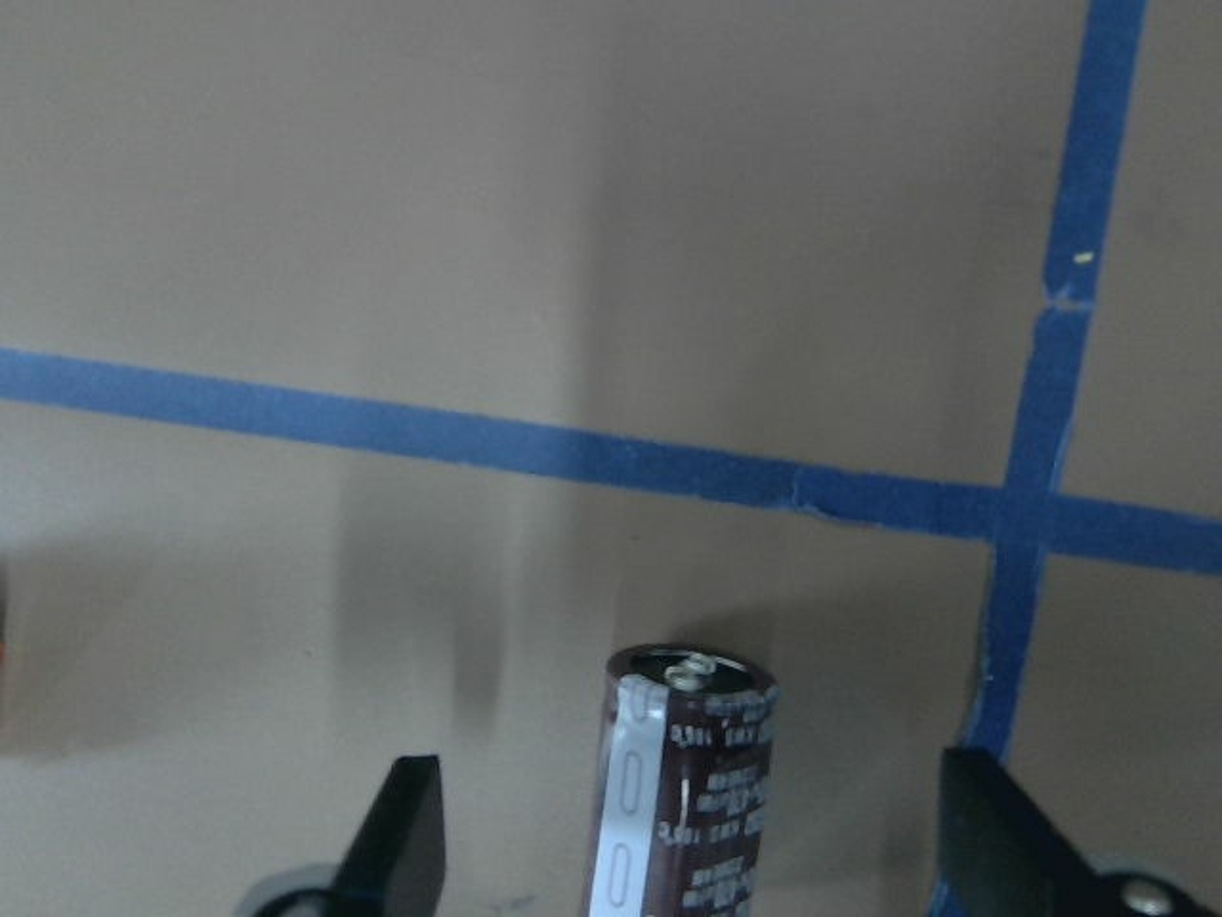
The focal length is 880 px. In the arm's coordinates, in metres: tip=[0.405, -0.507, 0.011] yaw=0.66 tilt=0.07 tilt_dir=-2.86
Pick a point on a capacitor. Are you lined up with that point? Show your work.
Capacitor: pixel (688, 795)
Where the gripper would land: (684, 778)
Error right in the picture ≈ 0.001 m
Error up in the picture ≈ 0.006 m
Picture right, in the arm's axes = (cos(yaw), sin(yaw)) = (cos(0.66), sin(0.66)) = (0.790, 0.613)
Picture up, in the arm's axes = (-sin(yaw), cos(yaw)) = (-0.613, 0.790)
Move = error right * picture right + error up * picture up = 0.001 * (0.790, 0.613) + 0.006 * (-0.613, 0.790) = (-0.003, 0.005) m
Target = tip + move = (0.405, -0.507) + (-0.003, 0.005) = (0.402, -0.502) m
Distance to move = sqrt((-0.003)^2 + 0.005^2) = 0.006 m
Lined up (within 0.02 m)? 0.006 < 0.02, so yes
